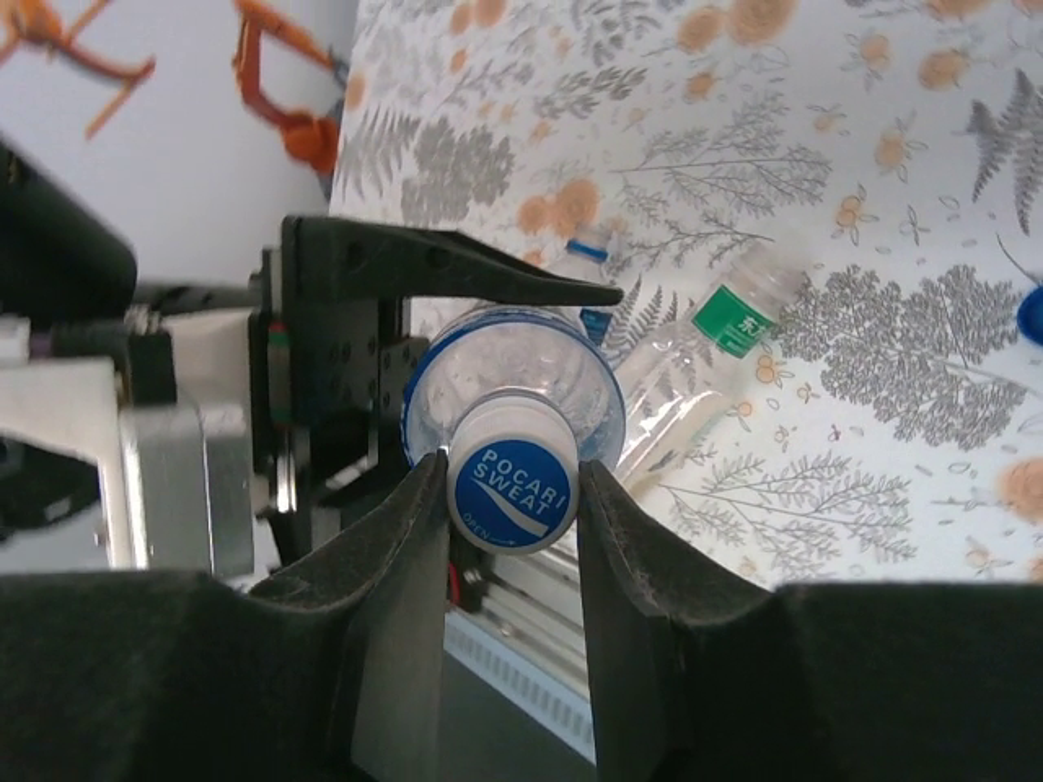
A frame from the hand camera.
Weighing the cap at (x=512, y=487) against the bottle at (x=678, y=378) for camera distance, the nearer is the cap.
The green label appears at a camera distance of 350 mm.
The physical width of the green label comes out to 25 mm.
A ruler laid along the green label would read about 35 mm.
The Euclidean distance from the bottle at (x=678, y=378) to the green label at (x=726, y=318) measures 74 mm.
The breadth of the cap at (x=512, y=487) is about 27 mm.
